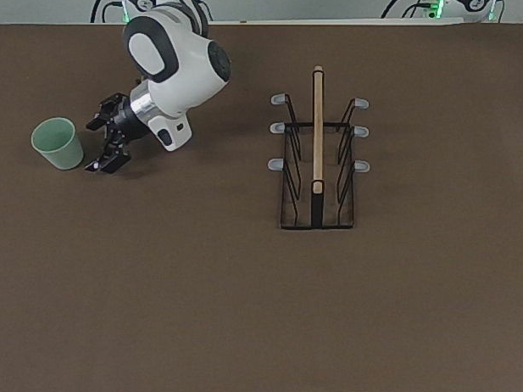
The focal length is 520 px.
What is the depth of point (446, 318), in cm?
85.6
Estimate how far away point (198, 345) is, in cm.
82.3
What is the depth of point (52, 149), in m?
0.95
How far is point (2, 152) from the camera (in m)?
1.02
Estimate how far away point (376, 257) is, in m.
0.91
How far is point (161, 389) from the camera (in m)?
0.79
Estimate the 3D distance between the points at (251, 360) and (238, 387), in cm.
4.2
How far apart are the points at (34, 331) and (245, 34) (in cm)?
72.8
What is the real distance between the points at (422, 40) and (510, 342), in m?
0.67
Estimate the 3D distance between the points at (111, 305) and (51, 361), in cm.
11.4
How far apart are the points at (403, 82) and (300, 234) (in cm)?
42.0
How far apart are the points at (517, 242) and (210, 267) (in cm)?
54.4
